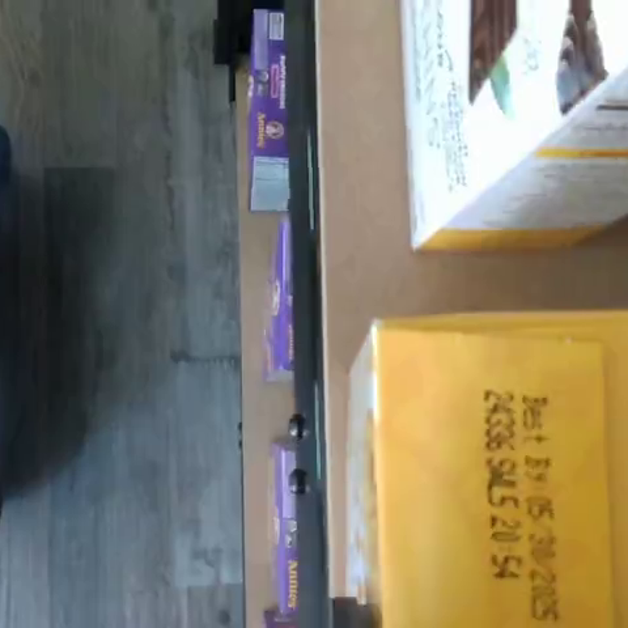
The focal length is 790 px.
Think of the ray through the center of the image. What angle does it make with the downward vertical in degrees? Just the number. 10
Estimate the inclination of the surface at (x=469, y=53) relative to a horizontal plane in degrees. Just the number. 89
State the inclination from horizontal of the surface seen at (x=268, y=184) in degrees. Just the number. 89
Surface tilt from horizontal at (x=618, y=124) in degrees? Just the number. 89
